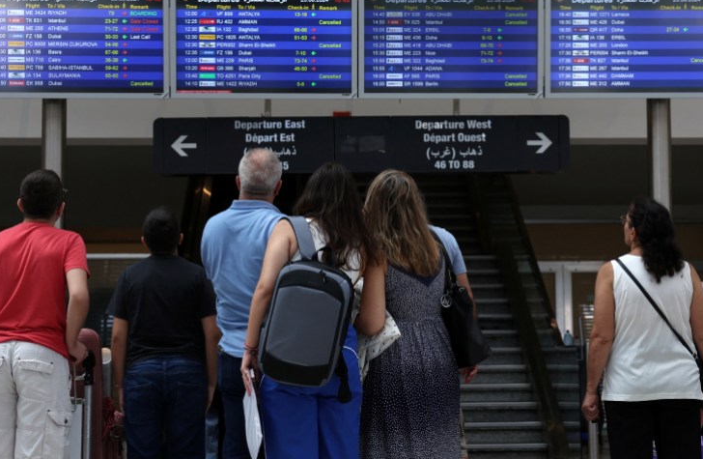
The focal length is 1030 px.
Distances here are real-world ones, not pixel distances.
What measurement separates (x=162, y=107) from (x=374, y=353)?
563 cm

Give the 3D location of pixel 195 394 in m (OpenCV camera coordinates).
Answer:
(-0.72, 0.76, 4.75)

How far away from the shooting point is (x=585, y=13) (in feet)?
23.7

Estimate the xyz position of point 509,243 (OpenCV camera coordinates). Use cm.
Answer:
(163, 14, 1063)

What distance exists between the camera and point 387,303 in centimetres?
402

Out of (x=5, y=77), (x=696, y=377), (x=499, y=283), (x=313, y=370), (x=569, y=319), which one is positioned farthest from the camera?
(x=569, y=319)

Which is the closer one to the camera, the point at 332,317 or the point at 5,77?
the point at 332,317

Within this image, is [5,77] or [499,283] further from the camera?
[499,283]

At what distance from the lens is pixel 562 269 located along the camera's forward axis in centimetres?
1593

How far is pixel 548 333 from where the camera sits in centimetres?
884

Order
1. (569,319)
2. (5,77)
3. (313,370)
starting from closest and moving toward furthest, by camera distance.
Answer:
(313,370) → (5,77) → (569,319)

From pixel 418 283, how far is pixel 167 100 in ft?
18.2

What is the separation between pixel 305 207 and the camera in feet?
13.0

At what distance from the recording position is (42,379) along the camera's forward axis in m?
4.15

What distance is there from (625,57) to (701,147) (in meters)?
4.45

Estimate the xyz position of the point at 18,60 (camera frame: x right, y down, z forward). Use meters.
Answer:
(-2.27, -1.15, 7.00)

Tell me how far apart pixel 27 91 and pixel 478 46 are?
10.3 ft

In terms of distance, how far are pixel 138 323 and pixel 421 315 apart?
58.7 inches

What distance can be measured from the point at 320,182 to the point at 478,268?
736cm

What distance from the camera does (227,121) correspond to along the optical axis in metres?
7.08

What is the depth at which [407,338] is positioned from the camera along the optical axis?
13.0ft

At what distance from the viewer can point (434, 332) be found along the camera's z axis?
4024 millimetres

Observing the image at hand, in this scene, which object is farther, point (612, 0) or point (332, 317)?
point (612, 0)
